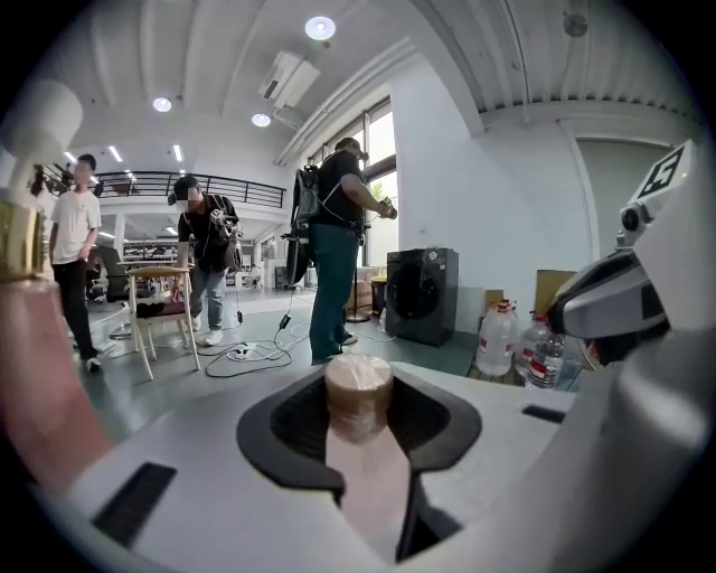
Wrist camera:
Find the depth of the spot at pixel (282, 251). Use meters. -> 5.99 m.
Find the depth of the spot at pixel (251, 218). Use meters. -> 4.96 m.
Find the depth of the spot at pixel (463, 364). Use meters. -> 1.10 m.
Find the depth of the spot at pixel (469, 172). Use meters. -> 1.62 m.
Find the depth of the spot at pixel (377, 187). Use meters. -> 3.17 m.
